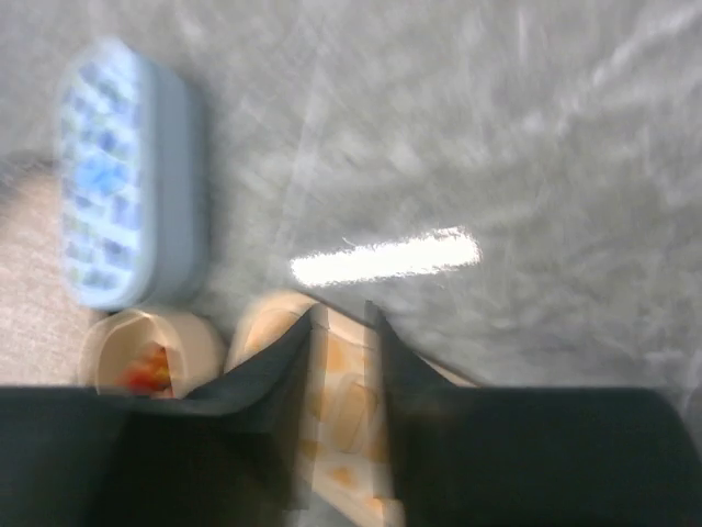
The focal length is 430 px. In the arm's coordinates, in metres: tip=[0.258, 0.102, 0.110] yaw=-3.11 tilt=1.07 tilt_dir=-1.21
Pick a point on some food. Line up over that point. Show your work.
Food: at (147, 373)
Going straight down, the gripper lands at: (445, 312)
Offset right in the picture ≈ -0.205 m
Offset up in the picture ≈ -0.044 m
Picture right, in the arm's axes = (cos(yaw), sin(yaw)) = (cos(-3.11), sin(-3.11)) = (-1.000, -0.032)
Picture up, in the arm's axes = (-sin(yaw), cos(yaw)) = (0.032, -1.000)
Move = offset right × picture right + offset up × picture up = -0.205 × (-1.000, -0.032) + (-0.044) × (0.032, -1.000) = (0.204, 0.051) m
Goal = tip + move = (0.258, 0.102) + (0.204, 0.051) = (0.462, 0.153) m
Length of the move = √(0.204² + 0.051²) = 0.210 m
Lined up before moving (within 0.02 m)? 0.210 ≥ 0.02, so no
